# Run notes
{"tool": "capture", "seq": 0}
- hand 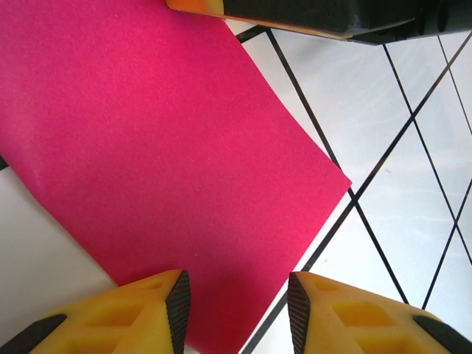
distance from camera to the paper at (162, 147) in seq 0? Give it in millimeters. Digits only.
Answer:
98
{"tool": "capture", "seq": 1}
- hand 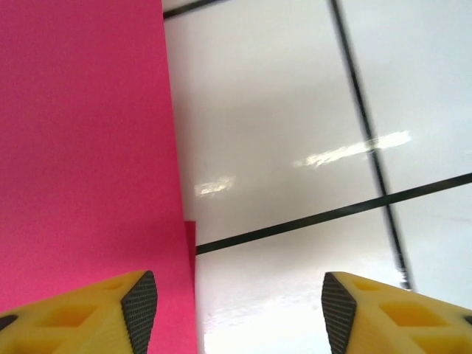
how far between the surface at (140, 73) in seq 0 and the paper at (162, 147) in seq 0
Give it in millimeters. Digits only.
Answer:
25
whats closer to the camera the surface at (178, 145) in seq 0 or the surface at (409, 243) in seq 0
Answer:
surface at (178, 145) in seq 0
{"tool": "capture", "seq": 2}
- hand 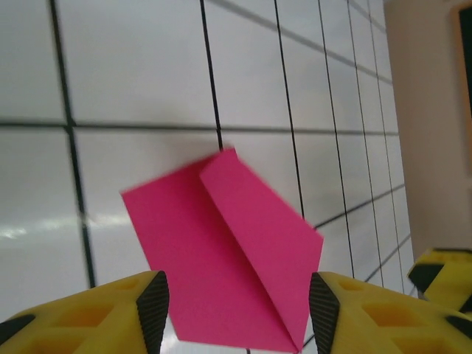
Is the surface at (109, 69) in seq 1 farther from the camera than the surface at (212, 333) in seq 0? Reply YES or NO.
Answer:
YES
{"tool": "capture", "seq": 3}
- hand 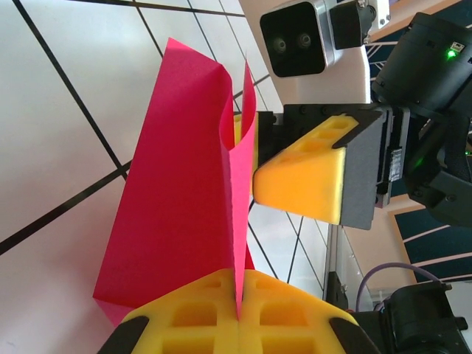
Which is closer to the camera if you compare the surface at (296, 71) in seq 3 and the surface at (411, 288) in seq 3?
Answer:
surface at (296, 71) in seq 3
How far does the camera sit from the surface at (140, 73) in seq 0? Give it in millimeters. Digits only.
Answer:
96
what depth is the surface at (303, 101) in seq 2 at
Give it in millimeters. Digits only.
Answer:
306
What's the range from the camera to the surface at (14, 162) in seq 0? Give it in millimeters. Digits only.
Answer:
75
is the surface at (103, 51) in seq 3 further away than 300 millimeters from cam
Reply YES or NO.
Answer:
NO
